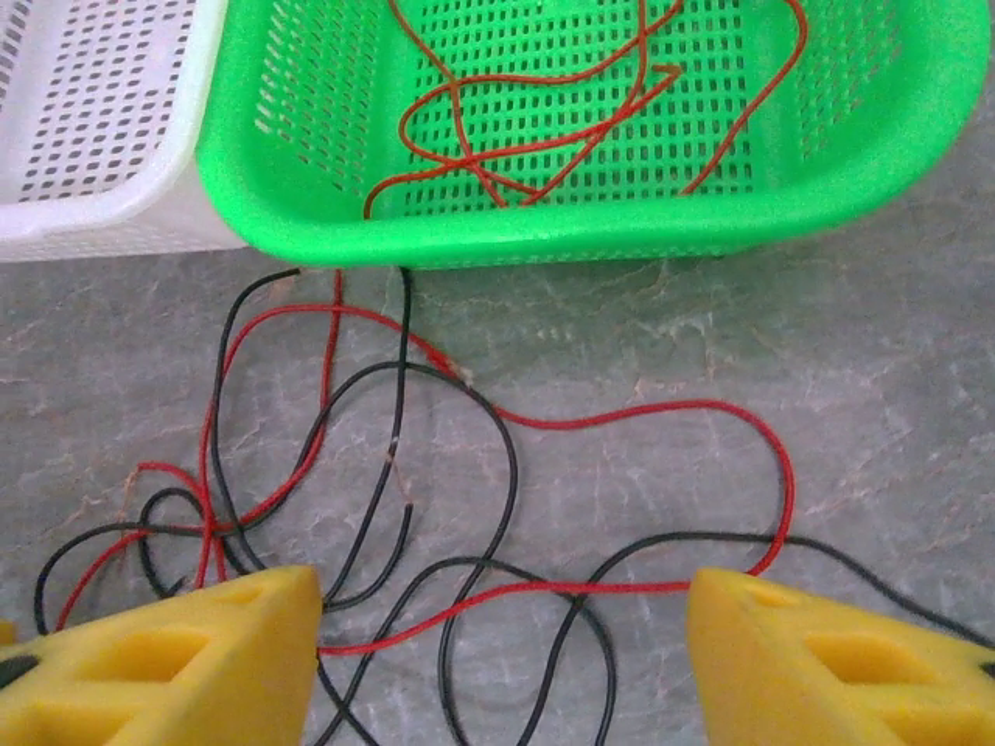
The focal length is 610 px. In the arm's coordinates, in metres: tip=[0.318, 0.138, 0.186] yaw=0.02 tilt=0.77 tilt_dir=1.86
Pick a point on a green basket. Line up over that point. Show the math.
Green basket: pixel (622, 233)
Where the gripper would land: (606, 562)
Error right in the picture ≈ 0.018 m
Error up in the picture ≈ 0.099 m
Picture right, in the arm's axes = (cos(yaw), sin(yaw)) = (cos(0.02), sin(0.02)) = (1.000, 0.020)
Picture up, in the arm's axes = (-sin(yaw), cos(yaw)) = (-0.020, 1.000)
Move = error right * picture right + error up * picture up = 0.018 * (1.000, 0.020) + 0.099 * (-0.020, 1.000) = (0.016, 0.099) m
New position = tip + move = (0.318, 0.138) + (0.016, 0.099) = (0.334, 0.237) m
Length of the move = sqrt(0.016^2 + 0.099^2) = 0.100 m
Lined up already (within 0.02 m)? 0.100 >= 0.02, so no
